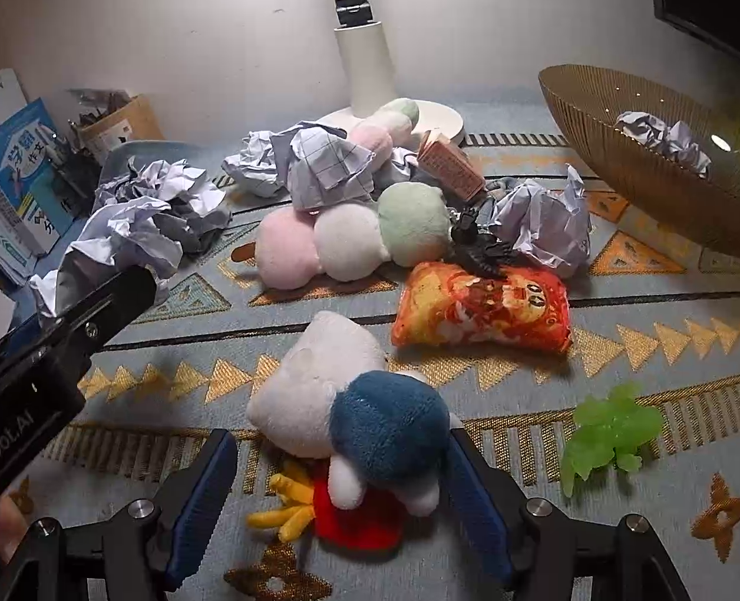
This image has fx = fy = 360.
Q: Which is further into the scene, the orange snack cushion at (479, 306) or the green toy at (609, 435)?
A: the orange snack cushion
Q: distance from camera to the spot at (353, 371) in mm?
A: approximately 124 mm
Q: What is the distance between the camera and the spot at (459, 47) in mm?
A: approximately 331 mm
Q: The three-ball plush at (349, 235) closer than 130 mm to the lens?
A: no
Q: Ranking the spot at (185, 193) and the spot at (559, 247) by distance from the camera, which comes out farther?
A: the spot at (185, 193)
